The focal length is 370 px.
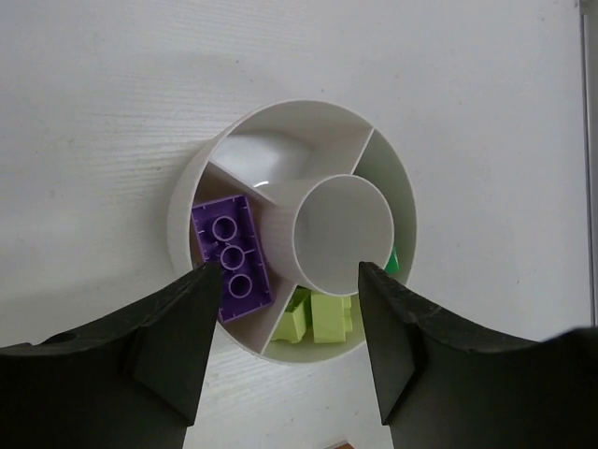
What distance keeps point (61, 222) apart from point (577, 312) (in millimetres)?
650

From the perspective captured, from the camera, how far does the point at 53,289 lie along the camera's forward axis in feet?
0.74

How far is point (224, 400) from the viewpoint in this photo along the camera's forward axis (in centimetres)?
28.0

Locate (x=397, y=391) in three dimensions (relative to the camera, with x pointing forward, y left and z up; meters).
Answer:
(0.089, -0.023, -0.039)

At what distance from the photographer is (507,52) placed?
43.2cm

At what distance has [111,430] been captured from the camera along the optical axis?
0.227 ft

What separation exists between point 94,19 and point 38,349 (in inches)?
9.64

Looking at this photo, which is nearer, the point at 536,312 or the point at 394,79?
the point at 394,79

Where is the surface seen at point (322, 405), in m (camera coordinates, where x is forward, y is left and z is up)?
(0.324, -0.019, -0.156)

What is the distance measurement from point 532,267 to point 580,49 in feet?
1.05

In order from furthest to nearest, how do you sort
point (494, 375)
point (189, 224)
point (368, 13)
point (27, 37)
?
point (368, 13)
point (27, 37)
point (189, 224)
point (494, 375)

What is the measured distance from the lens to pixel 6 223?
213 mm

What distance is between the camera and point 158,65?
0.817 ft

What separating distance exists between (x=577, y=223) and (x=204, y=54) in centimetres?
55.1

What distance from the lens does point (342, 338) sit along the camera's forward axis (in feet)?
0.73

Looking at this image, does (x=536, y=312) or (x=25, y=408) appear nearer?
(x=25, y=408)

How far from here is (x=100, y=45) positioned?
0.23 metres

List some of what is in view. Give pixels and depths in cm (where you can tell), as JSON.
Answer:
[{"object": "white round dish", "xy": [192, 200]}, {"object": "purple lego", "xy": [234, 257], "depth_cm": 20.0}]
